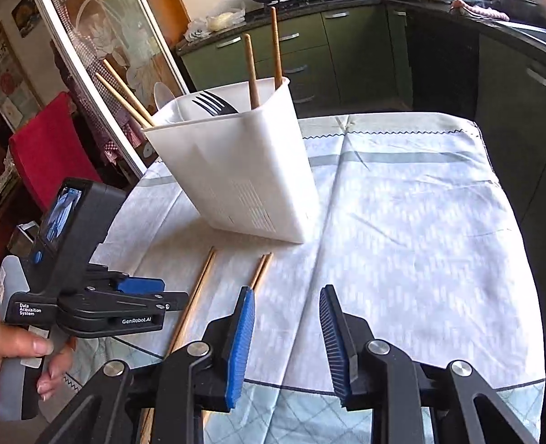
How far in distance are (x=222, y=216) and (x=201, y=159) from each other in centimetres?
8.9

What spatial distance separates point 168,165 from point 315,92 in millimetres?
1646

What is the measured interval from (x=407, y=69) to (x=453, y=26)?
2.126ft

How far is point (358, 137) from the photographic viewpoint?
1.262 ft

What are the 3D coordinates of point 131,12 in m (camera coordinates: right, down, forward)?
(-0.726, -1.060, 0.977)

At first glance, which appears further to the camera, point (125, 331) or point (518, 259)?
point (518, 259)

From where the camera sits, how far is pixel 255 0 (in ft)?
4.533

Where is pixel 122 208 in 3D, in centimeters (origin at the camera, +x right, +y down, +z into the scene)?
(-28.3, -2.6, 47.1)

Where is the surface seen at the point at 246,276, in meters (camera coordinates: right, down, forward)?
(-0.028, 0.057, 0.288)

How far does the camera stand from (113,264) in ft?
1.231

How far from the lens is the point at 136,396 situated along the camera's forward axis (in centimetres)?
6.3

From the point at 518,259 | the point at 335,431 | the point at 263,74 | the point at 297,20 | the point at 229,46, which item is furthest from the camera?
the point at 263,74

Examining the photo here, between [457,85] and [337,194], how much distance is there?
1005 millimetres

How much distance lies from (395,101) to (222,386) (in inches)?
78.59

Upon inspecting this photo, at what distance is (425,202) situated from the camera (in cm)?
27.6

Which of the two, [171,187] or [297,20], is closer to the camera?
[171,187]

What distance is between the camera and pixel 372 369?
0.234 feet

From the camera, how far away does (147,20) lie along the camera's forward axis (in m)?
1.130

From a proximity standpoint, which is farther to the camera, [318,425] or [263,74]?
[263,74]

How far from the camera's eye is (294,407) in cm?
18.8

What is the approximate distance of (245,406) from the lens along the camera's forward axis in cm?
19.8

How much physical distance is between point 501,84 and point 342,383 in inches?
38.69

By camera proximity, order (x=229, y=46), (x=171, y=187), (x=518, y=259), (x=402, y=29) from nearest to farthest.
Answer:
(x=518, y=259)
(x=171, y=187)
(x=402, y=29)
(x=229, y=46)
